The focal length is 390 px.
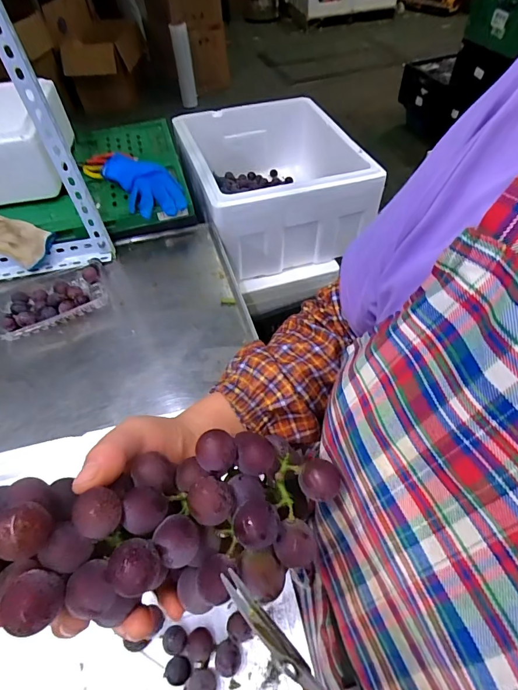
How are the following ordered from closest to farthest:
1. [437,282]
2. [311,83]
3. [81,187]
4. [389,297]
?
[437,282] < [389,297] < [81,187] < [311,83]

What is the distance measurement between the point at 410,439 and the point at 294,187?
2.222 ft

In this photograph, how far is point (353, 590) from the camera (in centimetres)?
23.1

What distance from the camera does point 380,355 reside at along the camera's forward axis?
203mm

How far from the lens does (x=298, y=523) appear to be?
21.9cm

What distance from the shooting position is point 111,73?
7.647 ft

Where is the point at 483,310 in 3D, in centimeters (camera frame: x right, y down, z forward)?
(9.4, -1.4, 16.4)

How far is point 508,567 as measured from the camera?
153 mm

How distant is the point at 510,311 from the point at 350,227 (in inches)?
30.12

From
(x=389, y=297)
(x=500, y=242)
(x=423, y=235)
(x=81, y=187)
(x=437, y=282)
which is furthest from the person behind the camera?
(x=81, y=187)

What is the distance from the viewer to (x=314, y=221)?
824 millimetres

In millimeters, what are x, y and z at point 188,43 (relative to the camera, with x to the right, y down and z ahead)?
(-404, -1735, 2250)

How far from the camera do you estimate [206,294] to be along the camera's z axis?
66.0 centimetres

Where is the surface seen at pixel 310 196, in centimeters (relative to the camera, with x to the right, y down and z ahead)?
(10.0, -28.9, 76.1)

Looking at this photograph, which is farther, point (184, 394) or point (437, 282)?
point (184, 394)

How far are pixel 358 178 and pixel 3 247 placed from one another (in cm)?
66.3

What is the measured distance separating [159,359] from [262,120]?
0.72m

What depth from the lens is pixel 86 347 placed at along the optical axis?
1.959 ft

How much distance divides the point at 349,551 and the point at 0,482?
0.42 metres

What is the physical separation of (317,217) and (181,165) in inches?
13.13

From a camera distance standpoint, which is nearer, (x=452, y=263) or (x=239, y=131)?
(x=452, y=263)

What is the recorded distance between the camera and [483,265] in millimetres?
164

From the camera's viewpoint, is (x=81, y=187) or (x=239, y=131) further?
(x=239, y=131)
